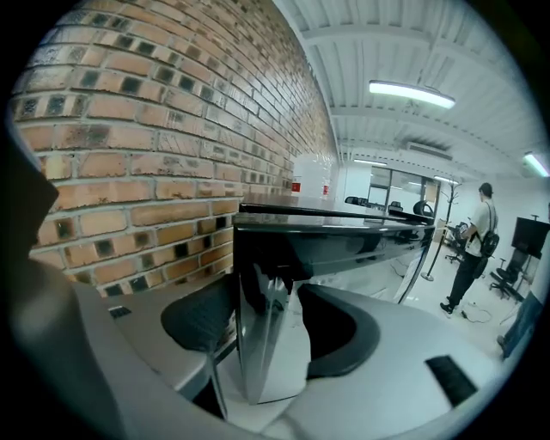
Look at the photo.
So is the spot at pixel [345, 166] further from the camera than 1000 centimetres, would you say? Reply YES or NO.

NO

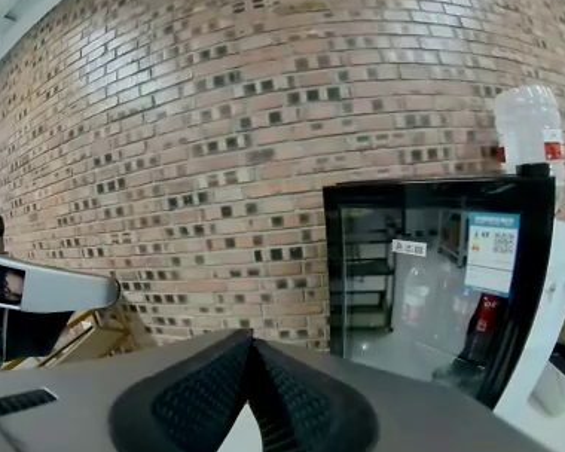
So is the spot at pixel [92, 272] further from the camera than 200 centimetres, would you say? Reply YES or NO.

NO

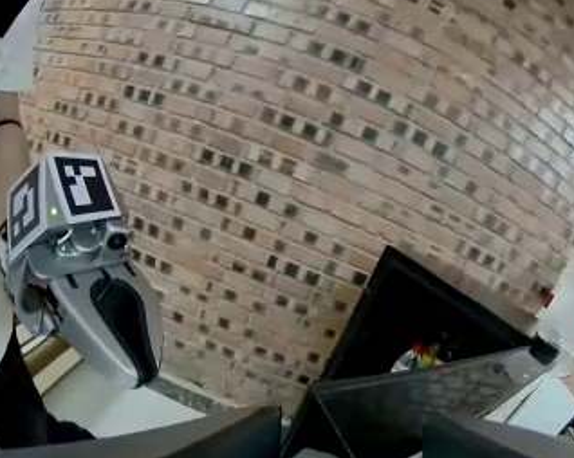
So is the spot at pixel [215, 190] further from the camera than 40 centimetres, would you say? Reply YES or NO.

YES

